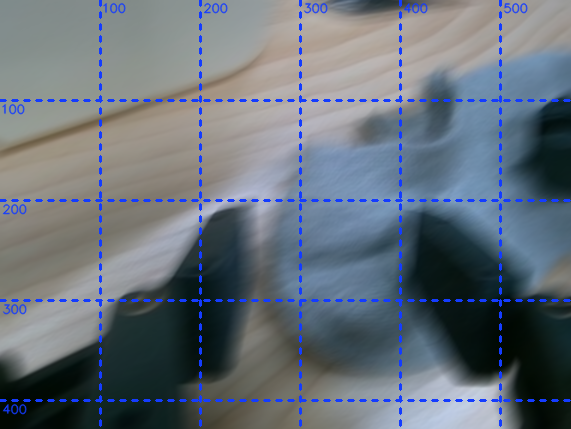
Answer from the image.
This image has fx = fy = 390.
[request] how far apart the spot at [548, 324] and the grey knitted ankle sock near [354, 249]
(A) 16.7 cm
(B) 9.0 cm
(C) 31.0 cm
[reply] B
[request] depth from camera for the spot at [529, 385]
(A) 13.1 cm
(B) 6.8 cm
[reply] B
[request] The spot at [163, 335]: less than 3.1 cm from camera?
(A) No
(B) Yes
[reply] A
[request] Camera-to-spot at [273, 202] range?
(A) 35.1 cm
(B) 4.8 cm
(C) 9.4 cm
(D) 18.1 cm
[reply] D
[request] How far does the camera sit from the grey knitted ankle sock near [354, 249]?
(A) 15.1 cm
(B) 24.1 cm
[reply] A
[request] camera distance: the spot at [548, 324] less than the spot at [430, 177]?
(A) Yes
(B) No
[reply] A
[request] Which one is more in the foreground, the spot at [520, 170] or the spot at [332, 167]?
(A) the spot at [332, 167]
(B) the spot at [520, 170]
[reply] A
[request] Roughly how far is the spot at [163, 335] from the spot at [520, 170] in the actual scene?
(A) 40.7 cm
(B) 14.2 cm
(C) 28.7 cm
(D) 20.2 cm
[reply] D
